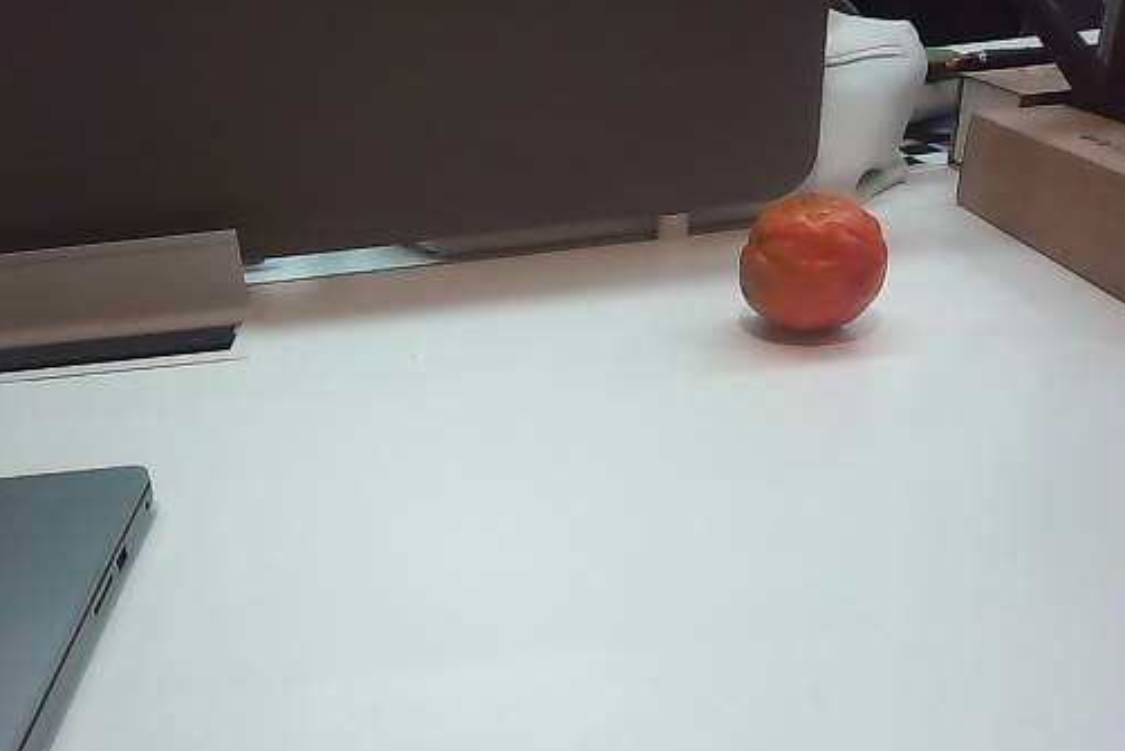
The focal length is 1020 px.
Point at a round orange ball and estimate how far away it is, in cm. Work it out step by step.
Position in the image: (816, 256)
Endpoints: (813, 193), (813, 330)
Span in pixels = 330 − 193 = 137 px
Actual span ≈ 7.5 cm
Distance = focal length × actual span / span in pixels = 1020 × 7.5 / 137 = 55.8 cm
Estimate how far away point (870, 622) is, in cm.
35.8
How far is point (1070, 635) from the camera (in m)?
0.342
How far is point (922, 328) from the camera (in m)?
0.576
